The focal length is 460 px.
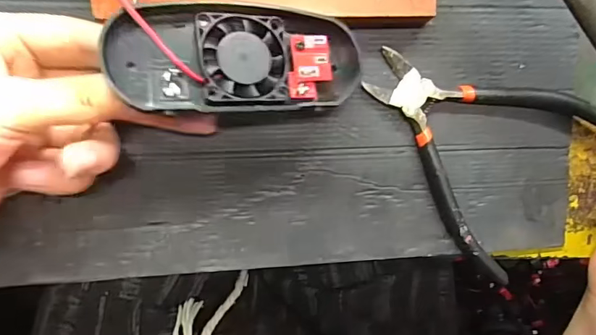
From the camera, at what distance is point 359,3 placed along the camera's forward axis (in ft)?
0.797

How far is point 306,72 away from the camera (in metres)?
0.237

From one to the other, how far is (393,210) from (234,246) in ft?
0.311

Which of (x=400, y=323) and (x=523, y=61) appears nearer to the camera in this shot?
(x=523, y=61)

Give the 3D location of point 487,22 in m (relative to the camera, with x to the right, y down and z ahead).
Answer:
(0.112, -0.086, 0.262)

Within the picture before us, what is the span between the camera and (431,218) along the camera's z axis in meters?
0.271

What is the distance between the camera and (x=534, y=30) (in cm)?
26.0

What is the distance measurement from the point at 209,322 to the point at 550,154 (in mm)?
271

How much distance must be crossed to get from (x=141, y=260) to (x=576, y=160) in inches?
10.61

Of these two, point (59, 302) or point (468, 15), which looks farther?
point (59, 302)

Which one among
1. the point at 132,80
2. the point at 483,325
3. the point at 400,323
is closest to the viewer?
the point at 132,80

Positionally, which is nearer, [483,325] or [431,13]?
[431,13]

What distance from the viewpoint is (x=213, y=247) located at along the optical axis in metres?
0.272

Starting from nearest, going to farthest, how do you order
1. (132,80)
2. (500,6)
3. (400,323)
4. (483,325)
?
1. (132,80)
2. (500,6)
3. (400,323)
4. (483,325)

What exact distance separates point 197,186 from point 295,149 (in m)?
0.059

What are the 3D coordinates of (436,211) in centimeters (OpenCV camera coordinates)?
(8.4, 2.7, 27.0)

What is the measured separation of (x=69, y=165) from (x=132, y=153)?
0.058 m

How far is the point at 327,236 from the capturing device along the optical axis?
0.271 metres

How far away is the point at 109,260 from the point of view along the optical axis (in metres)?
0.272

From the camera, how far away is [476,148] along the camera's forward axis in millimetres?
267

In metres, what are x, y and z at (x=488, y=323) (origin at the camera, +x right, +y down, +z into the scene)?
(0.367, 0.303, 0.831)

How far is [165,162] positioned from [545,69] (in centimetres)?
23.0

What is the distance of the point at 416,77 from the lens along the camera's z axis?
0.844 feet
